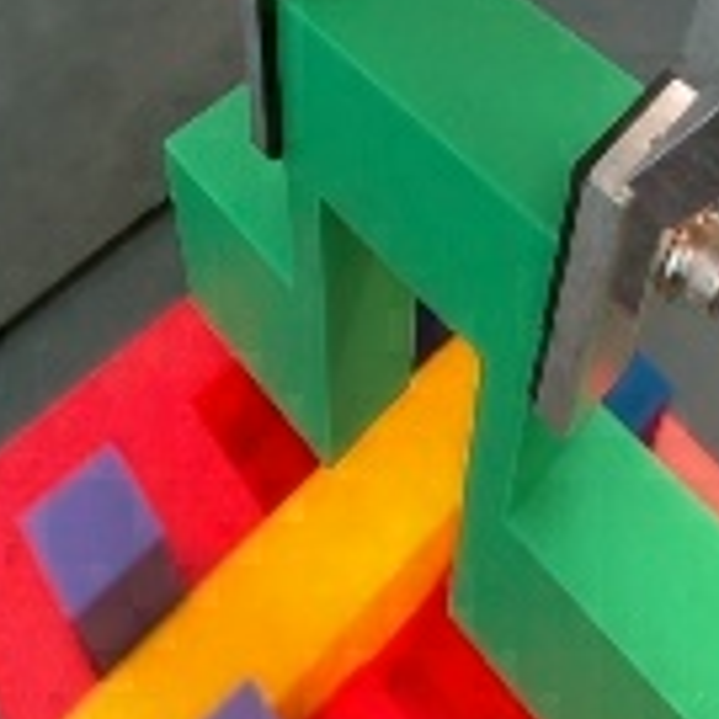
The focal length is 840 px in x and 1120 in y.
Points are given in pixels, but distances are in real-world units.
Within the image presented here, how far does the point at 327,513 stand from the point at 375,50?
14.0 cm

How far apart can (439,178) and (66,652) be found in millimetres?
199

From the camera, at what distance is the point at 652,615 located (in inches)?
6.07

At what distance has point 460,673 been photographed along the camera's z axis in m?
0.304

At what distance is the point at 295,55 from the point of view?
0.498ft

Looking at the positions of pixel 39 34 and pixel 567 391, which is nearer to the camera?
pixel 567 391

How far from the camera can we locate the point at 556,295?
0.394 ft

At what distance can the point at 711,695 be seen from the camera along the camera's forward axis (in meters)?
0.147

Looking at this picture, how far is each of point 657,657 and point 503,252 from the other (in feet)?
0.215

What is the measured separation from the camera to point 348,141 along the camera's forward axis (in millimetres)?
150

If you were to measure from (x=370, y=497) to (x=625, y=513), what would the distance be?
0.357 ft

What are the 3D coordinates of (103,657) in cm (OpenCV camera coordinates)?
(-7.4, 6.5, 23.9)

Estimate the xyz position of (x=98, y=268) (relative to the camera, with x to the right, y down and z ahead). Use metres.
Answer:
(-0.130, -0.034, 0.420)

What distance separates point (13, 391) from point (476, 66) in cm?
31.0

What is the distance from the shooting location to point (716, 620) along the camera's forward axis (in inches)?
6.04

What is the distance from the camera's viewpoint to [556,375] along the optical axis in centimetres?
12.7

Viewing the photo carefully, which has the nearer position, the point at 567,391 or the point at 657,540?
the point at 567,391

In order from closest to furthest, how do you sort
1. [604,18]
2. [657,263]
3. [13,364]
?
[657,263] → [13,364] → [604,18]

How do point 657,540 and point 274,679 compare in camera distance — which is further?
point 274,679

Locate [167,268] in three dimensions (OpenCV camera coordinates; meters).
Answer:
(-0.095, -0.034, 0.419)

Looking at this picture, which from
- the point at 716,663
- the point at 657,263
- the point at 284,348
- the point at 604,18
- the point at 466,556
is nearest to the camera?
the point at 657,263

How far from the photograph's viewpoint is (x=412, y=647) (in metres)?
0.311

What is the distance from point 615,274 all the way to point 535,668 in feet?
0.296
